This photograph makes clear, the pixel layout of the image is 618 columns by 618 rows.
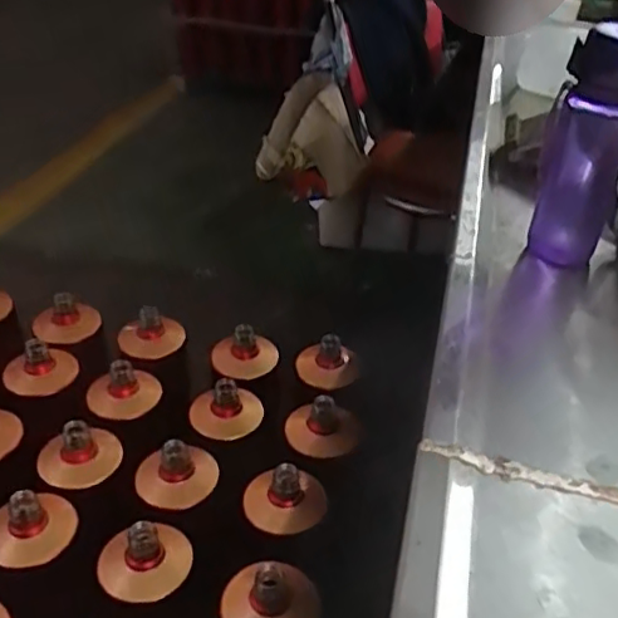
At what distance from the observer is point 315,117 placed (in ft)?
4.73

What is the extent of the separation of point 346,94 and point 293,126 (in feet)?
0.44

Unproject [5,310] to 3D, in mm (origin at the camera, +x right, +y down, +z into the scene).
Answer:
(-387, 2, 918)

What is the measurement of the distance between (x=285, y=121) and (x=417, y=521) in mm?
1135

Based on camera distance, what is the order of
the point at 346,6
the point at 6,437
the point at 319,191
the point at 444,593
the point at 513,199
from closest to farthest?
the point at 444,593 < the point at 6,437 < the point at 513,199 < the point at 346,6 < the point at 319,191

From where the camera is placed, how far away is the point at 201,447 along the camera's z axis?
29.70 inches

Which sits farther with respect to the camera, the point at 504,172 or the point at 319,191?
the point at 319,191

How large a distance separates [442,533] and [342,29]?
117.1cm

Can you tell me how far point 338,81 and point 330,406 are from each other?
925 millimetres

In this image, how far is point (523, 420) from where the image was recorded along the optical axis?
62.1cm

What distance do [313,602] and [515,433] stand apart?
0.725 ft

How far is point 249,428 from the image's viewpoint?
77.1 centimetres

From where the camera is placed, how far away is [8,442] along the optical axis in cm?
73.4

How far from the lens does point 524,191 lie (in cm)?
92.8

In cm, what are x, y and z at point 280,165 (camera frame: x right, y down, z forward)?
(-5.7, -29.3, 144.9)

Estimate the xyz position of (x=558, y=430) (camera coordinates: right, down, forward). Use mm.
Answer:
(221, 108, 623)

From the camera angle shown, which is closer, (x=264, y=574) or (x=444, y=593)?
(x=444, y=593)

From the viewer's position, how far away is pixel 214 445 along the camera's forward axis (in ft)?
2.49

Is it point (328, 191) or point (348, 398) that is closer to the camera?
point (348, 398)

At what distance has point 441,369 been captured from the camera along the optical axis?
0.57 m

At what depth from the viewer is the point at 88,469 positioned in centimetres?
71.1

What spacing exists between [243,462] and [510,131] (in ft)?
1.88

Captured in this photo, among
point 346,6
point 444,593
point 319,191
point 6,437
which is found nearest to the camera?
point 444,593
